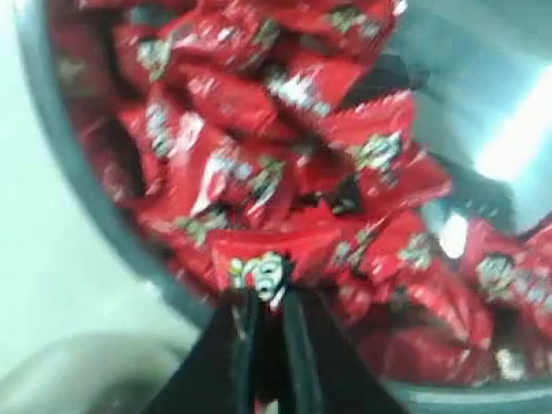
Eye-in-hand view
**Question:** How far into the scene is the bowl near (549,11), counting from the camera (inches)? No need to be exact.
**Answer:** 8

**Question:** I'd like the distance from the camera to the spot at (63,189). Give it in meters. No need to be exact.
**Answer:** 0.24

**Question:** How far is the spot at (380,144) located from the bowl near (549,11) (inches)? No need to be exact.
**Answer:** 3

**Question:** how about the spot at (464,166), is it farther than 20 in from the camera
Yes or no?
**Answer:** no

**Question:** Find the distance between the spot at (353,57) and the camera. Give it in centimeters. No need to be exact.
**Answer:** 20

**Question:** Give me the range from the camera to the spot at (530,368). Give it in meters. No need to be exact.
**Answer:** 0.20

